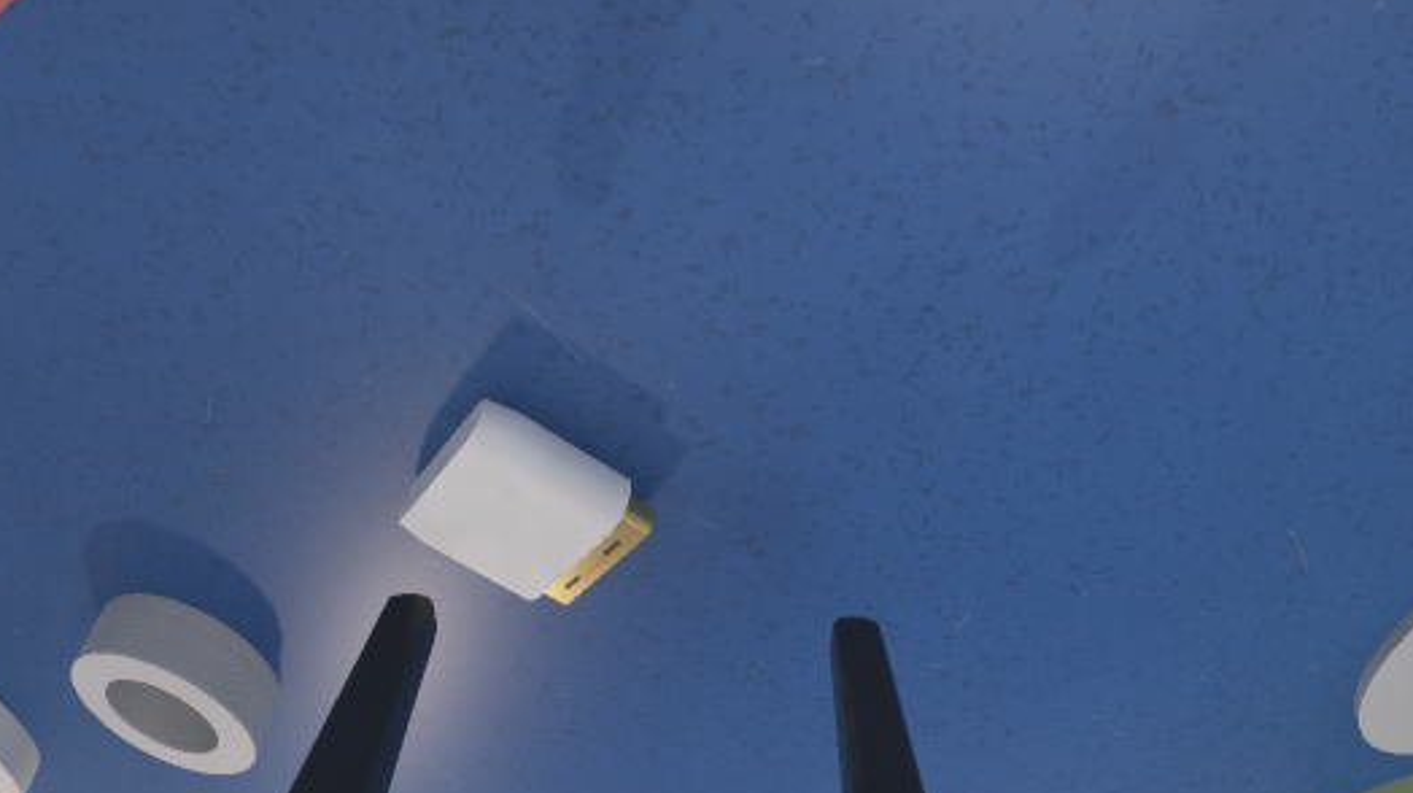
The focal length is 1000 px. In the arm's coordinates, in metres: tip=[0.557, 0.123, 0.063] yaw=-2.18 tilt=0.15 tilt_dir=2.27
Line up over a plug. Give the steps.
Plug: at (524, 505)
Spot straight below the gripper: (653, 479)
Gap right in the picture ≈ -0.020 m
Gap up in the picture ≈ 0.003 m
Picture right, in the arm's axes = (cos(yaw), sin(yaw)) = (cos(-2.18), sin(-2.18)) = (-0.572, -0.820)
Picture up, in the arm's axes = (-sin(yaw), cos(yaw)) = (0.820, -0.572)
Move = gap right × picture right + gap up × picture up = -0.020 × (-0.572, -0.820) + 0.003 × (0.820, -0.572) = (0.014, 0.015) m
Target = tip + move = (0.557, 0.123) + (0.014, 0.015) = (0.571, 0.138) m
Length of the move = √(0.014² + 0.015²) = 0.021 m
Already lined up (within 0.02 m)? 0.021 ≥ 0.02, so no
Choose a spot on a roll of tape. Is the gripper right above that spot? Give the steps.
Roll of tape: at (184, 667)
Spot straight below the gripper: (653, 479)
Gap right in the picture ≈ -0.107 m
Gap up in the picture ≈ -0.059 m
Picture right, in the arm's axes = (cos(yaw), sin(yaw)) = (cos(-2.18), sin(-2.18)) = (-0.572, -0.820)
Picture up, in the arm's axes = (-sin(yaw), cos(yaw)) = (0.820, -0.572)
Move = gap right × picture right + gap up × picture up = -0.107 × (-0.572, -0.820) + (-0.059) × (0.820, -0.572) = (0.013, 0.121) m
Target = tip + move = (0.557, 0.123) + (0.013, 0.121) = (0.570, 0.244) m
Length of the move = √(0.013² + 0.121²) = 0.122 m
Lined up (within 0.02 m)? 0.122 ≥ 0.02, so no
